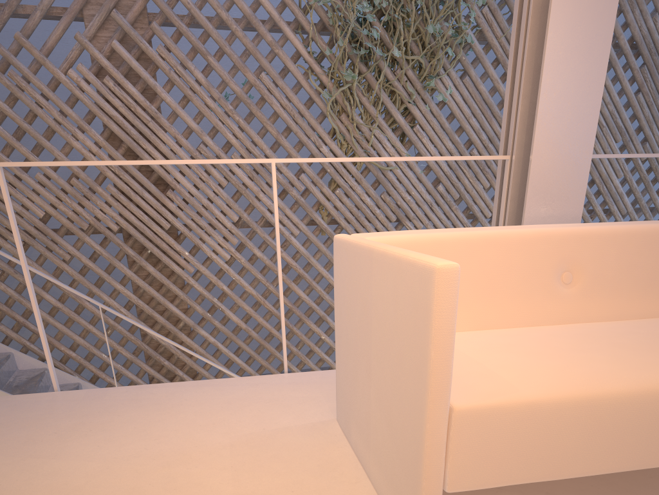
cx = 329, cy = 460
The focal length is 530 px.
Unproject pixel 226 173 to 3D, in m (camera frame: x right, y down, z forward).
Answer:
(-0.46, -1.29, 2.38)

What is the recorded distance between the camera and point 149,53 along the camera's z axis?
2130mm

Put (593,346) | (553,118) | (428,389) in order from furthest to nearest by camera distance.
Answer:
(553,118), (593,346), (428,389)

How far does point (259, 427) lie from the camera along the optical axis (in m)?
1.05

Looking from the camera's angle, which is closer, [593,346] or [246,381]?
[593,346]

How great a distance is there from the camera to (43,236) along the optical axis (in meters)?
2.28

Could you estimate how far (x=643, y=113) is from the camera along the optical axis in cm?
287

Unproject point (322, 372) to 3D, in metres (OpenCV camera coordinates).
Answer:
(-0.02, -0.23, 1.38)

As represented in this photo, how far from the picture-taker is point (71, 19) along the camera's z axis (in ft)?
6.77

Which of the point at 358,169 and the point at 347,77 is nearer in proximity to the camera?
the point at 347,77

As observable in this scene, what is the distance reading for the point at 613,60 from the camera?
2695mm

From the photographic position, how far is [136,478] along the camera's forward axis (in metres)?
0.87

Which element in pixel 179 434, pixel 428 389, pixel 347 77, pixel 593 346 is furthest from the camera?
pixel 347 77

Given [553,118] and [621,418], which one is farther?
[553,118]

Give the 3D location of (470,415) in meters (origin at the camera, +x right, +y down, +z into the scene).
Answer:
(0.15, -0.05, 0.58)

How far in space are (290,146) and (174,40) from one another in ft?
1.96

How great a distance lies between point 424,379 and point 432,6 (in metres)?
2.66

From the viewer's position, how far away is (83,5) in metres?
2.07

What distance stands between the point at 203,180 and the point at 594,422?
7.58 ft

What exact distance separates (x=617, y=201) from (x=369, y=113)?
1573 mm

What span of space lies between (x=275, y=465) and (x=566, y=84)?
103 cm

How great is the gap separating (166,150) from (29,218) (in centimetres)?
64

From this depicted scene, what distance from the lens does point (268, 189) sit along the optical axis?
2.46 m
